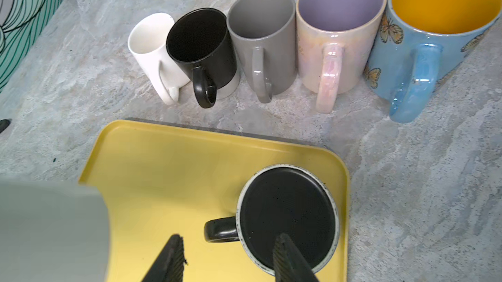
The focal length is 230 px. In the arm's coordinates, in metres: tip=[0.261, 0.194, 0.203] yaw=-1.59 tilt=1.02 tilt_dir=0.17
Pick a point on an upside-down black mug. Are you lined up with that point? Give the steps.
Upside-down black mug: at (287, 214)
Going straight down, the gripper lands at: (262, 251)
Offset right in the picture ≈ 0.023 m
Offset up in the picture ≈ 0.023 m
Picture right, in the arm's axes = (cos(yaw), sin(yaw)) = (cos(-1.59), sin(-1.59)) = (-0.019, -1.000)
Picture up, in the arm's axes = (-sin(yaw), cos(yaw)) = (1.000, -0.019)
Move = offset right * picture right + offset up * picture up = 0.023 * (-0.019, -1.000) + 0.023 * (1.000, -0.019) = (0.023, -0.023) m
Target = tip + move = (0.261, 0.194) + (0.023, -0.023) = (0.284, 0.171) m
Length of the move = sqrt(0.023^2 + (-0.023)^2) = 0.033 m
Lined up (within 0.02 m)? 0.033 >= 0.02, so no
